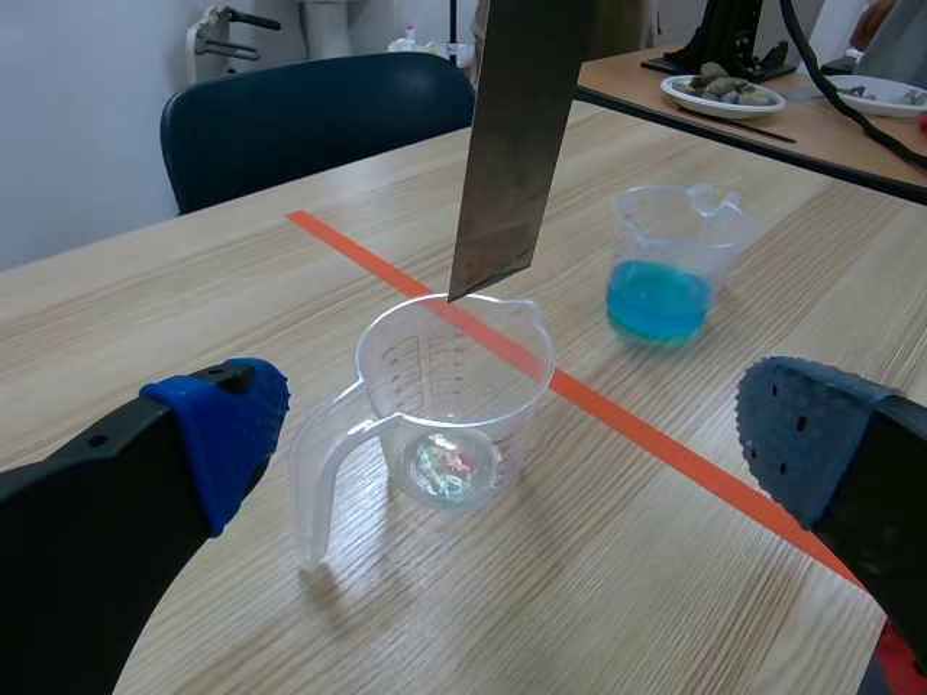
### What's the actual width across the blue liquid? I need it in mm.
71

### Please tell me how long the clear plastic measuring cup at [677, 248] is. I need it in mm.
115

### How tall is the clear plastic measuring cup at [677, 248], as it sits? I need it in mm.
84

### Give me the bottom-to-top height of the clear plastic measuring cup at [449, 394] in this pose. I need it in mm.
86

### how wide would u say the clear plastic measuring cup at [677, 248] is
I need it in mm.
76

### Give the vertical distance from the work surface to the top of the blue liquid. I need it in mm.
59

